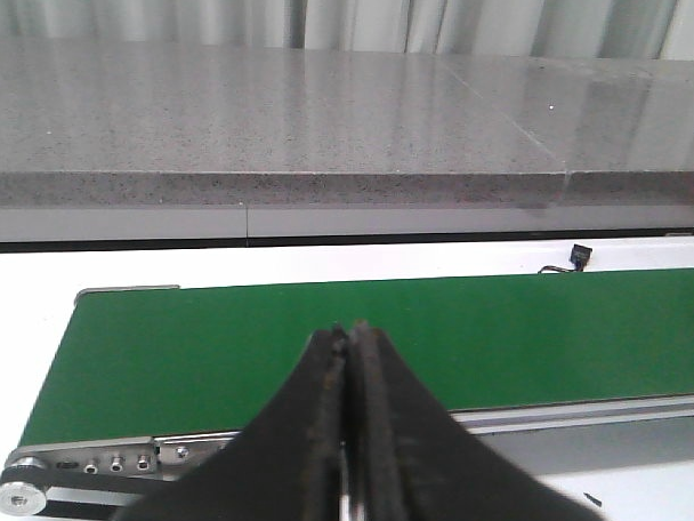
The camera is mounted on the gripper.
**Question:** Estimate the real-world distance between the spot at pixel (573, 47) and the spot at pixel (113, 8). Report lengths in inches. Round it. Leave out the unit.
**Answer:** 39

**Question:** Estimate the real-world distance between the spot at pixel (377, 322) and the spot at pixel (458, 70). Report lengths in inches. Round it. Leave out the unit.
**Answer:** 31

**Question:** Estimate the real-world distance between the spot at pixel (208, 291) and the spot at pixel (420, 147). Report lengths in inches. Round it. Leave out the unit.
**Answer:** 14

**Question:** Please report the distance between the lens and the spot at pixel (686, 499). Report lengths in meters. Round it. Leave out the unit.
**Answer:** 0.40

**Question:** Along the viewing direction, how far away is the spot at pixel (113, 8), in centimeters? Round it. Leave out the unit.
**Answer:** 108

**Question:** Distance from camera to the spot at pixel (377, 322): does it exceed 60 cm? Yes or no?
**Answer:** no

